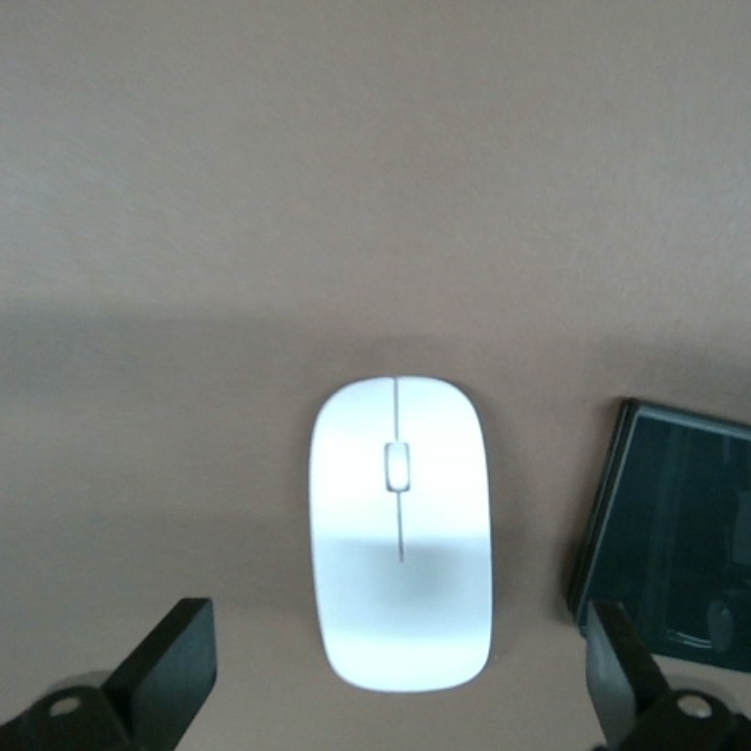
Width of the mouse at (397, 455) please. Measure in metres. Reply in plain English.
In reality, the mouse at (397, 455) is 0.057 metres wide.
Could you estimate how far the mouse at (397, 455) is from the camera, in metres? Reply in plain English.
The camera is separated from the mouse at (397, 455) by 0.198 metres.
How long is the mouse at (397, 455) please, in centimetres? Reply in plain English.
Lengthwise, the mouse at (397, 455) comes in at around 10.8 centimetres.
